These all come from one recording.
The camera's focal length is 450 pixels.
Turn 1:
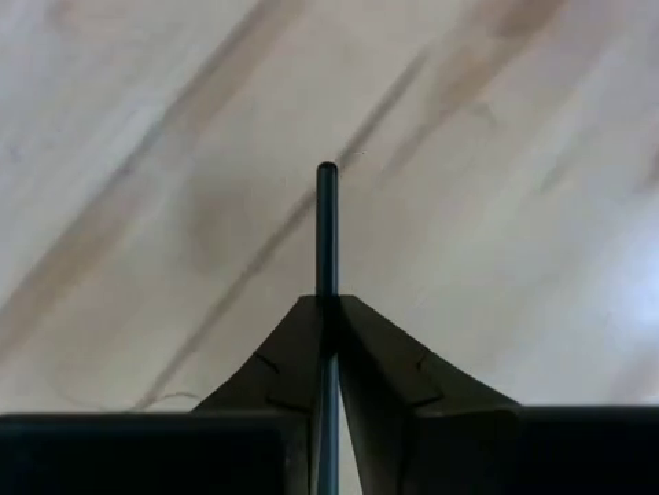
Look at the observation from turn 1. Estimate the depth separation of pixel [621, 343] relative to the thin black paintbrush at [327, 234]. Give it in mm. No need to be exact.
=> 54 millimeters
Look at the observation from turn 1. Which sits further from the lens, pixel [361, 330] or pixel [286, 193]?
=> Pixel [286, 193]
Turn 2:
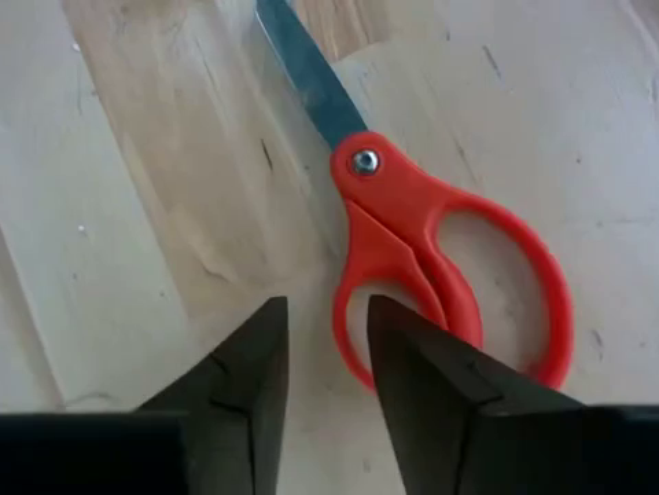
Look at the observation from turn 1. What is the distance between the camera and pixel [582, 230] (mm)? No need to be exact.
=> 154 millimeters
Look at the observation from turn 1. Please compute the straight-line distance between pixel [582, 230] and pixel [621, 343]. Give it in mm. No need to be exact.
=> 45 millimeters
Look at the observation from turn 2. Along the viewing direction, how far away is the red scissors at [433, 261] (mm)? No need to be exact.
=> 114 millimeters
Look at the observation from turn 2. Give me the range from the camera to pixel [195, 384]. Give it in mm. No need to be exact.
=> 65 millimeters
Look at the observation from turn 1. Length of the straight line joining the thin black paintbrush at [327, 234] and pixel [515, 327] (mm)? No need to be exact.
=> 80 millimeters
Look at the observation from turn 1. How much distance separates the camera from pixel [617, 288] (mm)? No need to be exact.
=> 161 millimeters
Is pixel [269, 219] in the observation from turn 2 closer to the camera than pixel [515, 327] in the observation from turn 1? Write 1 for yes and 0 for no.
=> 1
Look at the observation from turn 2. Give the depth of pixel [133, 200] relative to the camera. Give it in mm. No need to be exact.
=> 126 millimeters
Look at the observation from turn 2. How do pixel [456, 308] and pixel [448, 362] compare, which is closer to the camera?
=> Pixel [448, 362]
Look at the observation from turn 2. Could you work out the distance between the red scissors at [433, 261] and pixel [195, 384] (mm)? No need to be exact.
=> 69 millimeters
